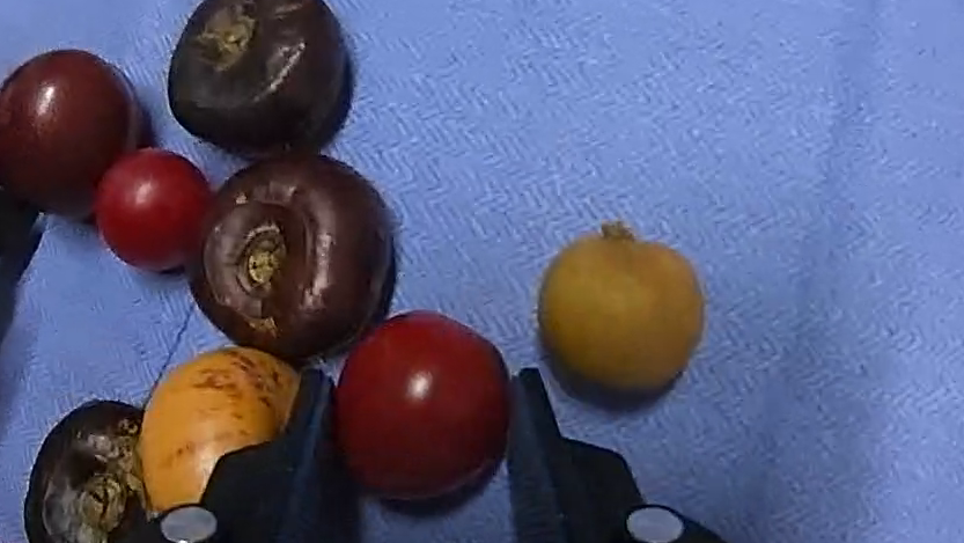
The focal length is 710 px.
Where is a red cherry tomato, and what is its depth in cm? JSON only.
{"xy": [424, 405], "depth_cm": 11.2}
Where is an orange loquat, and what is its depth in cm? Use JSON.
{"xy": [215, 417], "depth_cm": 11.1}
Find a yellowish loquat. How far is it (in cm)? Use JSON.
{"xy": [620, 309], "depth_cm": 10.9}
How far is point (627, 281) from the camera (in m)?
0.110
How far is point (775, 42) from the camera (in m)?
0.134
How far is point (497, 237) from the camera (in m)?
0.140
